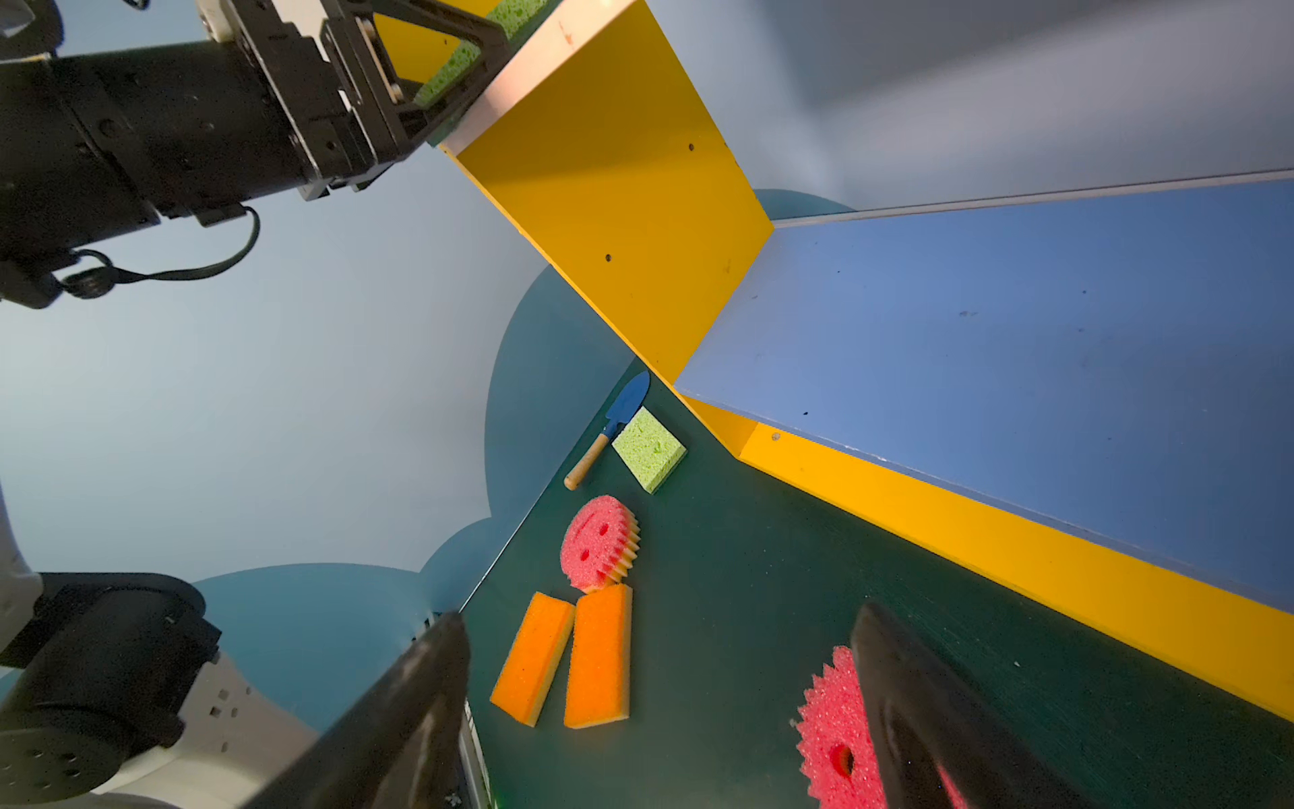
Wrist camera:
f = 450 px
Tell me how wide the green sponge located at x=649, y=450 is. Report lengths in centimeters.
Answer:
Side to side, the width of the green sponge located at x=649, y=450 is about 7.0cm.
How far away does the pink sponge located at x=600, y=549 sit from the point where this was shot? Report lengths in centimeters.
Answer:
From the look of it, the pink sponge located at x=600, y=549 is 53.8cm from the camera.
